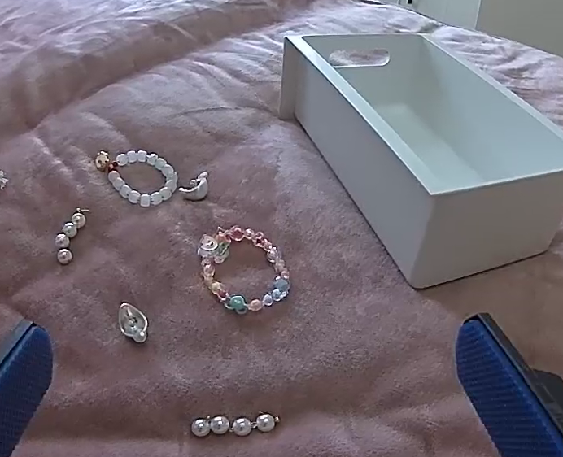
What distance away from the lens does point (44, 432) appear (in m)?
0.270

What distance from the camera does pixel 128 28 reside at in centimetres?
62.9

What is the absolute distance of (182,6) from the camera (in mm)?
699

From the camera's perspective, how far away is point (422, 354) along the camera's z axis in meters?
0.331

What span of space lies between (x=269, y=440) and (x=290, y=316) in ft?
0.312

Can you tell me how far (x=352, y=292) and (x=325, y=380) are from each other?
0.261 ft

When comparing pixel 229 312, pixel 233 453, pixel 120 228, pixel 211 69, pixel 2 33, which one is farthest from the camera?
pixel 2 33

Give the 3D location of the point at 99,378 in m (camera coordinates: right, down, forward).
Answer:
(-0.118, 0.101, 0.305)

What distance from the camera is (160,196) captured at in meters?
0.434

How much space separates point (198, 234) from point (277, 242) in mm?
65

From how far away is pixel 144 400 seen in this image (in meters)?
0.300

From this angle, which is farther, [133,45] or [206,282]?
[133,45]

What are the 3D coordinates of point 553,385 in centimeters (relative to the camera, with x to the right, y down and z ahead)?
(5.5, 3.3, 8.7)

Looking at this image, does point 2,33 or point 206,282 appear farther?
point 2,33

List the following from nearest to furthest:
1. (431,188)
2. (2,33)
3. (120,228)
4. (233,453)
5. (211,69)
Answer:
(233,453), (431,188), (120,228), (211,69), (2,33)

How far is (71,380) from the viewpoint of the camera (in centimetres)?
29.9

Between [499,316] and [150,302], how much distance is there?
0.262 metres

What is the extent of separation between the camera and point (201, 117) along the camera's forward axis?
0.519 metres

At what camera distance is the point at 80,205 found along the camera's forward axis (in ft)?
1.338

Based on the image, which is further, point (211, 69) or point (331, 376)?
point (211, 69)

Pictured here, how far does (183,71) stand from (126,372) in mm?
401

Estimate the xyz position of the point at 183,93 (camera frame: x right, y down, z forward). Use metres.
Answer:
(-0.110, -0.151, 0.541)

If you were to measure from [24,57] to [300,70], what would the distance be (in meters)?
0.357
